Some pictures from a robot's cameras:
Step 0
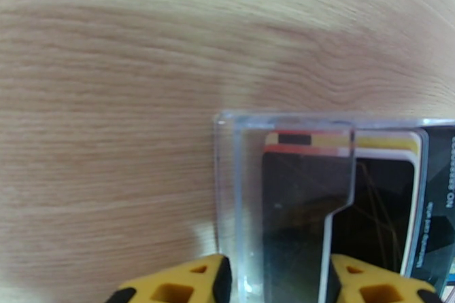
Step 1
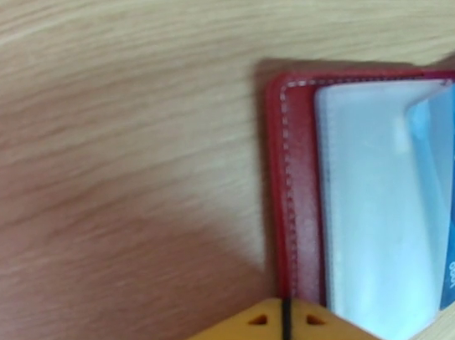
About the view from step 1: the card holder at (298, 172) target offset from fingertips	right 2 mm, up 39 mm, forward 14 mm
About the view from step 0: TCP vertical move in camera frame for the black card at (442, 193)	up
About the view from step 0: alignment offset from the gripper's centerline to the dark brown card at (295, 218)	right 6 mm, up 12 mm
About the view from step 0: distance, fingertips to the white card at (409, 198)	51 mm
